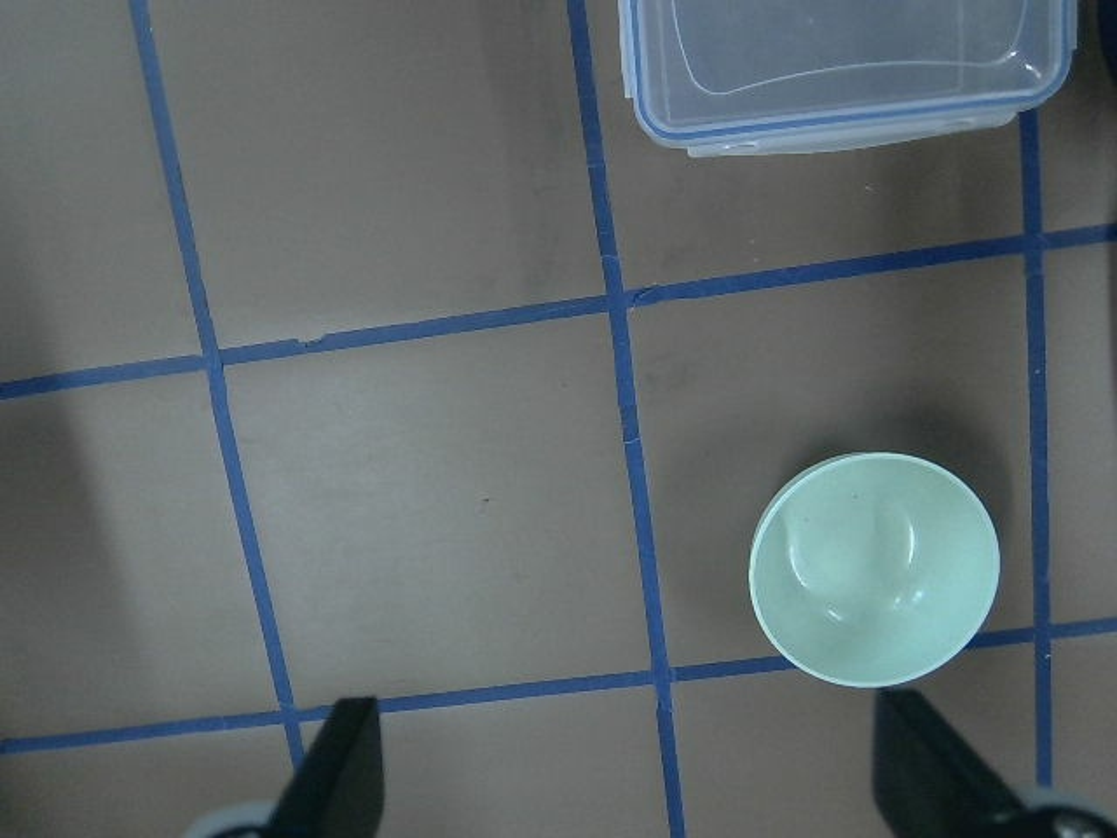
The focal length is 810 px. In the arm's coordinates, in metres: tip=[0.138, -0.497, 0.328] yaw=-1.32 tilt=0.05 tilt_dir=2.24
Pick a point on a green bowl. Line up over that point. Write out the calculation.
Green bowl: at (875, 566)
Going straight down, the gripper lands at: (607, 442)
Gap right in the image: about 0.161 m
Gap up in the image: about -0.078 m
Image right, in the arm's axes = (cos(yaw), sin(yaw)) = (cos(-1.32), sin(-1.32)) = (0.248, -0.969)
Image up, in the arm's axes = (-sin(yaw), cos(yaw)) = (0.969, 0.248)
Move = gap right * image right + gap up * image up = 0.161 * (0.248, -0.969) + (-0.078) * (0.969, 0.248) = (-0.036, -0.175) m
Target = tip + move = (0.138, -0.497) + (-0.036, -0.175) = (0.102, -0.672) m
Distance to move = sqrt((-0.036)^2 + (-0.175)^2) = 0.179 m
Lined up to begin with (within 0.02 m)? 0.179 >= 0.02, so no
